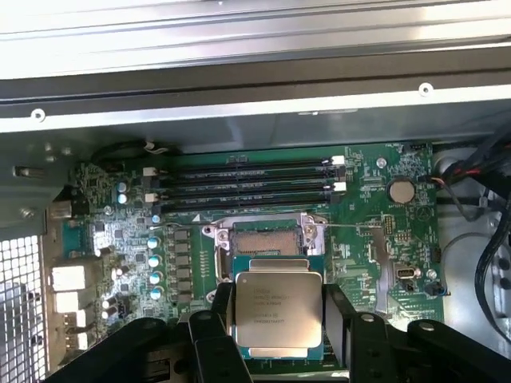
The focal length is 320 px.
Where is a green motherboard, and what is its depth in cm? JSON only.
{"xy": [370, 199], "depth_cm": 26.1}
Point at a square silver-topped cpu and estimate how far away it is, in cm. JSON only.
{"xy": [279, 303], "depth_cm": 13.7}
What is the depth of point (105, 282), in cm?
26.2
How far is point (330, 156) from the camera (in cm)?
24.6
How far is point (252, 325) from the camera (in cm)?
13.7
